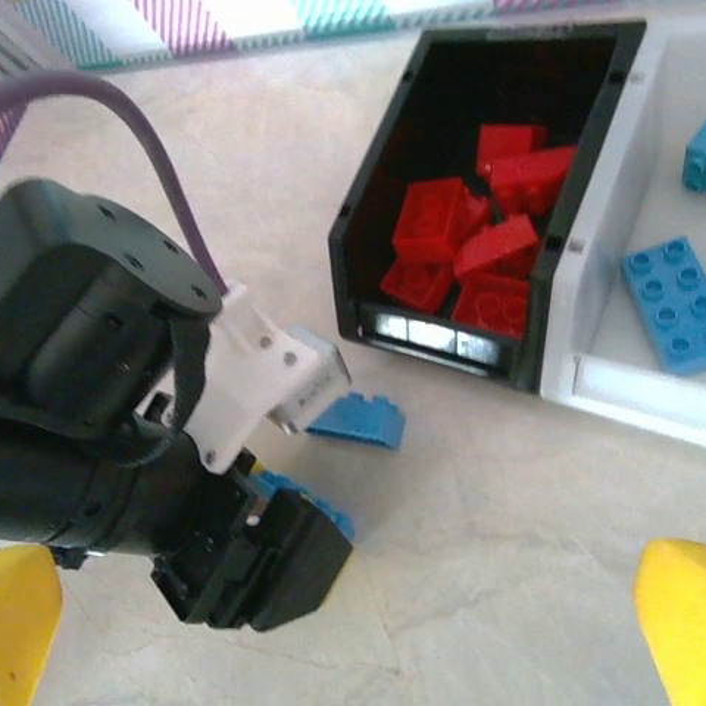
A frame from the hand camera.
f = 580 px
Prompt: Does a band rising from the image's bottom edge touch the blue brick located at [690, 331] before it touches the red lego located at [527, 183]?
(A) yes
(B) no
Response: (A) yes

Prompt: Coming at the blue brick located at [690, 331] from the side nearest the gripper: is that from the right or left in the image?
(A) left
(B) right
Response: (A) left

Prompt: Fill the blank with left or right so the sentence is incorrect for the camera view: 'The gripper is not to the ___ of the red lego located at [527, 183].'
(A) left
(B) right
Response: (A) left

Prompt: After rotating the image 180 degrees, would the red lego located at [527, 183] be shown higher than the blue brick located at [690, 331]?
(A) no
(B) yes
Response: (A) no

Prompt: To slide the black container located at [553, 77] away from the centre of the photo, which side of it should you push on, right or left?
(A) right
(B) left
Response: (B) left

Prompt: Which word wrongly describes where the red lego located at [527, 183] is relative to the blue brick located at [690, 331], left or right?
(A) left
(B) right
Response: (B) right

